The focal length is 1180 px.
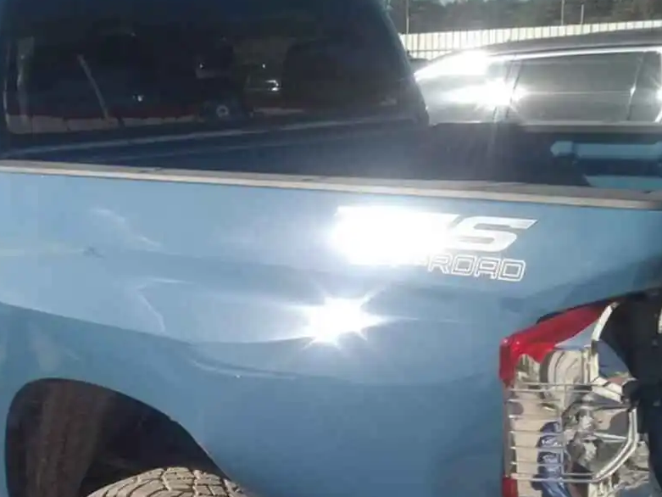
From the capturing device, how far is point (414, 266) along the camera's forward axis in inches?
82.0

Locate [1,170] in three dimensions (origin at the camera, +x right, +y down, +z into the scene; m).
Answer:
(-0.81, -0.19, 2.91)

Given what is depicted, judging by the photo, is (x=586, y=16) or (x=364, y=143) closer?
(x=364, y=143)

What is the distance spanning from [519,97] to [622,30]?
2.16 ft

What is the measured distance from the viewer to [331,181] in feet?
7.62

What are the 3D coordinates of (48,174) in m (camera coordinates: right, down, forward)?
(-0.66, -0.17, 2.78)

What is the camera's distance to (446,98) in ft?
23.2

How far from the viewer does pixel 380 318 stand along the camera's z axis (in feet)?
6.91

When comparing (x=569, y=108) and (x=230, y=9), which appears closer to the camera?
(x=230, y=9)

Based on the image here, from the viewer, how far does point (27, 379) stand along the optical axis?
277 centimetres

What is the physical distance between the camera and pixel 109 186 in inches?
104

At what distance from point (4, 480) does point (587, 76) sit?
174 inches

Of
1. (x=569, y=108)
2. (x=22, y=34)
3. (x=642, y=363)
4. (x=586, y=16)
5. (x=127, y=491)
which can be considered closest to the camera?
(x=642, y=363)

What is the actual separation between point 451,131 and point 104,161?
1.35m

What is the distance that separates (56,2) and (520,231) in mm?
1876

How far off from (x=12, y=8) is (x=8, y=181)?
0.61 meters

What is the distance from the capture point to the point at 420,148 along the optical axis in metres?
4.12

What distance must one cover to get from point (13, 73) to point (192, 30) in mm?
671

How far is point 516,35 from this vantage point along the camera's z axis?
2377 centimetres

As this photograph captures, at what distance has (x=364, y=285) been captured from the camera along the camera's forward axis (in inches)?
84.4

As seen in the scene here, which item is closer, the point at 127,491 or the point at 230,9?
the point at 127,491

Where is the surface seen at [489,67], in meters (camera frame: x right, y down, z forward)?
(0.93, -1.05, 7.12)

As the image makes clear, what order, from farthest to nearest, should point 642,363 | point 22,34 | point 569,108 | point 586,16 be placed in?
point 586,16, point 569,108, point 22,34, point 642,363
